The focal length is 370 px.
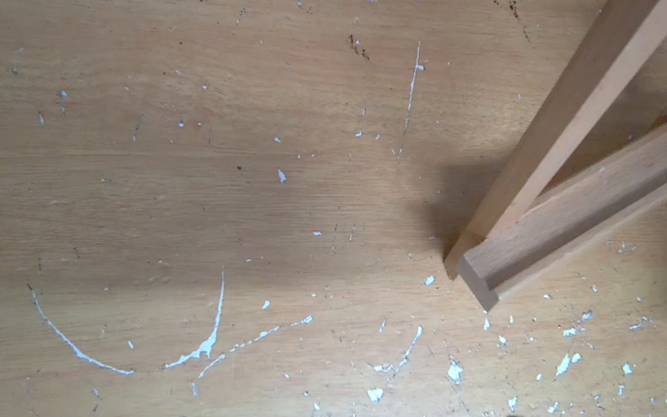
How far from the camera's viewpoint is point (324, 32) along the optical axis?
24.2 centimetres

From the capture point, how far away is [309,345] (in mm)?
209

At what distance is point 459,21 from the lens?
10.18 inches

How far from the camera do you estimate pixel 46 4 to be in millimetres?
219

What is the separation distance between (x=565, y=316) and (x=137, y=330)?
25.7 cm

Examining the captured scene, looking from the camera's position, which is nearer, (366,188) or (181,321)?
(181,321)

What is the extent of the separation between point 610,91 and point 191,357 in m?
0.22

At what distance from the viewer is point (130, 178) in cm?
20.9

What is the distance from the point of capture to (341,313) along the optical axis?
21.4cm

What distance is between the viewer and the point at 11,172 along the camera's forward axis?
201 millimetres

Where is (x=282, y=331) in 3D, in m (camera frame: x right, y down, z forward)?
(-0.028, 0.066, 0.208)

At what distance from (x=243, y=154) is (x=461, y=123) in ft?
0.46

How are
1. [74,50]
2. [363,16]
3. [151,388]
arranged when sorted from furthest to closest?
[363,16], [74,50], [151,388]

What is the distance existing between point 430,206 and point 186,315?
0.15 metres

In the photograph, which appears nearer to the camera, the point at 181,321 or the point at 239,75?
the point at 181,321

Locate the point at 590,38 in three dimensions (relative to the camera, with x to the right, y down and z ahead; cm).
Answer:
(8.1, -5.0, 11.9)

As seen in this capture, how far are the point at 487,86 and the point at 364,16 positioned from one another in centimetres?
9.3

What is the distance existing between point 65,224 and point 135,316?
0.194 ft

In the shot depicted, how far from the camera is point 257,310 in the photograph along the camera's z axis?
0.680 ft

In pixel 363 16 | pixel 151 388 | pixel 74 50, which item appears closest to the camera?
pixel 151 388

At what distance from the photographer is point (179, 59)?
22.5cm

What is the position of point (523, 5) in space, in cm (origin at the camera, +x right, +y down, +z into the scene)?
(13.5, -13.4, 26.9)

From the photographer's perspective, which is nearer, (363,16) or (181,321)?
(181,321)
